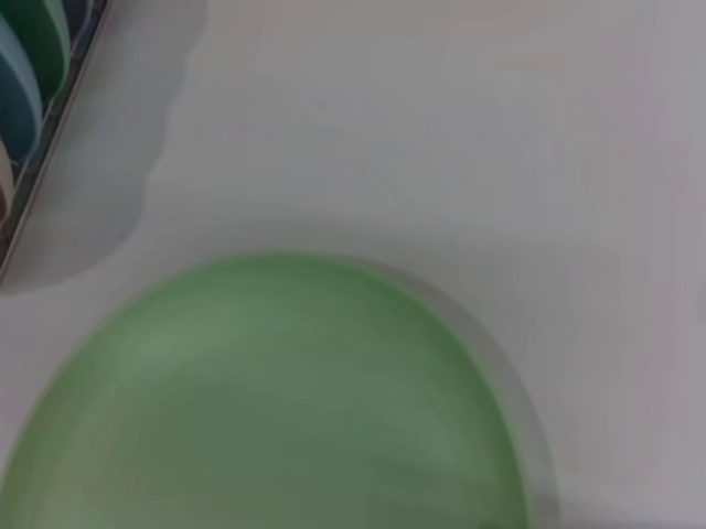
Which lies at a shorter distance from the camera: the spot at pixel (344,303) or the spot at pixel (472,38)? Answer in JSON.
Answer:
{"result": "spot at pixel (344,303)"}
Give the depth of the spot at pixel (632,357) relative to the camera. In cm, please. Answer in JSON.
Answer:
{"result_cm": 23.5}
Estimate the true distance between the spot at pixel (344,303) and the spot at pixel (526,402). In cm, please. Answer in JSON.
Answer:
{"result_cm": 7.9}
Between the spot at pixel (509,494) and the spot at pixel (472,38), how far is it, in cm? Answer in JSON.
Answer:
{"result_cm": 20.0}
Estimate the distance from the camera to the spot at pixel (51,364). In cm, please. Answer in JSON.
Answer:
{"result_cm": 30.0}
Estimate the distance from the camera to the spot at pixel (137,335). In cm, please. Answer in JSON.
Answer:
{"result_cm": 28.5}
